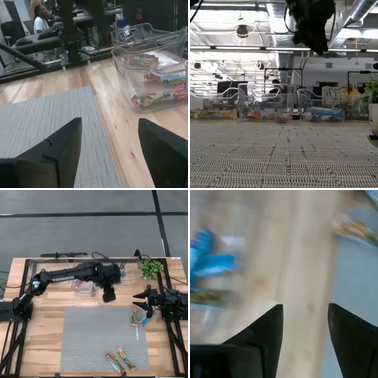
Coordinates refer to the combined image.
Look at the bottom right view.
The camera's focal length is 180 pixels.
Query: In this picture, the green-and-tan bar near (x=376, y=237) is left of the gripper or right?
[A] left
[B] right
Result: [B]
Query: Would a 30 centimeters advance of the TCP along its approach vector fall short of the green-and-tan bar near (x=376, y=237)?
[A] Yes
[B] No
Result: [B]
